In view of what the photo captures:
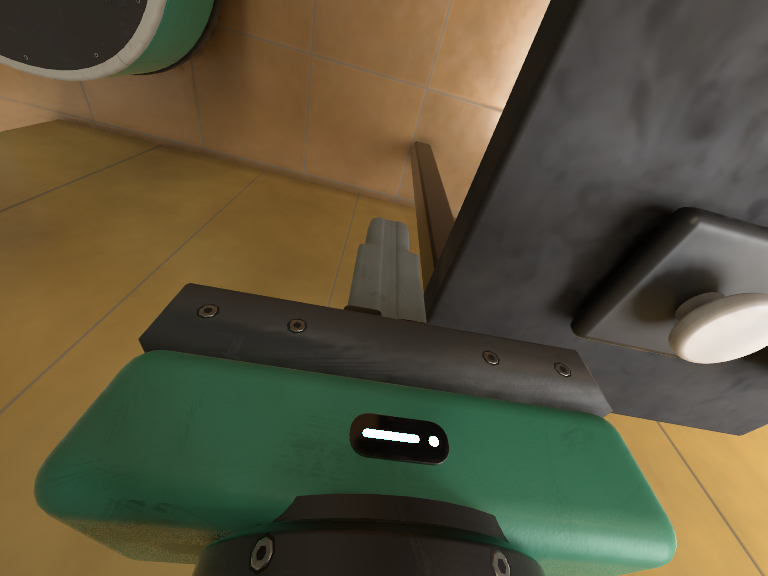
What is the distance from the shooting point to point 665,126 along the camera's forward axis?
0.159 meters

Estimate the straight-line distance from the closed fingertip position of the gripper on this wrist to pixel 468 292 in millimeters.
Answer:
106

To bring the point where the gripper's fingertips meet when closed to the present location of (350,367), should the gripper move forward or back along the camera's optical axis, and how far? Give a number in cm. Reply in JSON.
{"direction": "back", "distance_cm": 9.6}

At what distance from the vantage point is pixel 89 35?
514 millimetres

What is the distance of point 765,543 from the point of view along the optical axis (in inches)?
15.64

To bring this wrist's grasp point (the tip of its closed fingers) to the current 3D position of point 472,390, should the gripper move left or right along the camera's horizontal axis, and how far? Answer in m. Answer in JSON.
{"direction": "right", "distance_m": 0.019}

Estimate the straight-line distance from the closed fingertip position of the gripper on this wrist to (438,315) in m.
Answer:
0.116

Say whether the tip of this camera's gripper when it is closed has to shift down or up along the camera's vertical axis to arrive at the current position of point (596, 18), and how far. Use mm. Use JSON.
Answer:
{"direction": "up", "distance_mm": 93}

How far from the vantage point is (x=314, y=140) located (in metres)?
0.856

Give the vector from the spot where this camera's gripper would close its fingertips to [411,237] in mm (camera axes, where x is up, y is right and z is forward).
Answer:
(110, 74, 650)

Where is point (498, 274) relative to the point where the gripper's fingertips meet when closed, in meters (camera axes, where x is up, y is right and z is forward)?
(-0.018, 0.086, 0.063)

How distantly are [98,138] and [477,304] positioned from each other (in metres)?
1.123

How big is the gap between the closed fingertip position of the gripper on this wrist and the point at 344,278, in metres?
0.455

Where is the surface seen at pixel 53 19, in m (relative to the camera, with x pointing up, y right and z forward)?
(0.457, -0.562, 0.503)

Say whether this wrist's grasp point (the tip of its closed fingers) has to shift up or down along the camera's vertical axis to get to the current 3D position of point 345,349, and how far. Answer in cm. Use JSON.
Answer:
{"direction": "down", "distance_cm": 4.3}

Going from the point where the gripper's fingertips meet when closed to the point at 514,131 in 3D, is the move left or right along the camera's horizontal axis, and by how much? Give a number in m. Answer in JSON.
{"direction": "right", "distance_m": 0.072}

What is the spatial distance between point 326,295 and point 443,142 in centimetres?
58.8

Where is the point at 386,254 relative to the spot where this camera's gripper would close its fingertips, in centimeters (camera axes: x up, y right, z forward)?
(-1.4, 0.0, -3.3)

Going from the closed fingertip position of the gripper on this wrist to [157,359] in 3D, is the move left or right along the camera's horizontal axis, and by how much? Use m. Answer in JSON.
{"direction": "left", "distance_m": 0.045}

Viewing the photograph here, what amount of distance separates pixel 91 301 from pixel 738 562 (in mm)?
933
